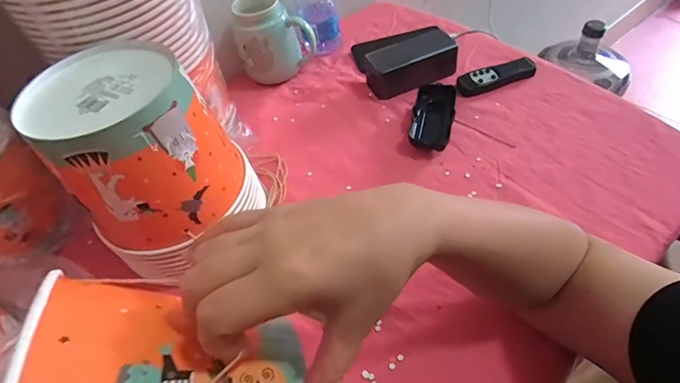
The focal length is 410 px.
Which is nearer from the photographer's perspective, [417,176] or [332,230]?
[332,230]

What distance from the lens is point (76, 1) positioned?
0.369 m

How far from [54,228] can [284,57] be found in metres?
0.366

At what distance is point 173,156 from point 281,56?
31.7cm

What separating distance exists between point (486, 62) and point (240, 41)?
371mm

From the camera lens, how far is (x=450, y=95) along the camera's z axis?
1.788 feet

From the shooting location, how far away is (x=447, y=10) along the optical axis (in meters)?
1.095

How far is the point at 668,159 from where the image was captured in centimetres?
47.0

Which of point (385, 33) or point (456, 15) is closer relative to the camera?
point (385, 33)

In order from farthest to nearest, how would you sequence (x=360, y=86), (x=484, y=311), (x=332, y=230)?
(x=360, y=86) → (x=484, y=311) → (x=332, y=230)

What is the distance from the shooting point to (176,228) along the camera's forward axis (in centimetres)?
38.7

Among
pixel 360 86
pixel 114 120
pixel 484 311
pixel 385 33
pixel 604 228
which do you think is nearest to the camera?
pixel 114 120

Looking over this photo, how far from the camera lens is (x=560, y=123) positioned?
518 millimetres

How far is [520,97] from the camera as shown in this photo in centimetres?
55.4

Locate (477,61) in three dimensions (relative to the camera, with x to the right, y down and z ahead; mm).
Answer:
(215, -202, 622)

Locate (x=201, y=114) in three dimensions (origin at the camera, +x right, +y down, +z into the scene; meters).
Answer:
(-0.123, -0.069, 0.374)

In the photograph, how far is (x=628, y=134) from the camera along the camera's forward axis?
49.9cm

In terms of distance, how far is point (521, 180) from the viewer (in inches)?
18.57

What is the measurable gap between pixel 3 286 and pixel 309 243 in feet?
1.195

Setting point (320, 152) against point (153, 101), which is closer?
point (153, 101)

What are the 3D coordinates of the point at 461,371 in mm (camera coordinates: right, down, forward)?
(107, 156, 354)

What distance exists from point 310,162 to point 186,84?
20.5 centimetres

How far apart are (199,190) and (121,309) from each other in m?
0.174
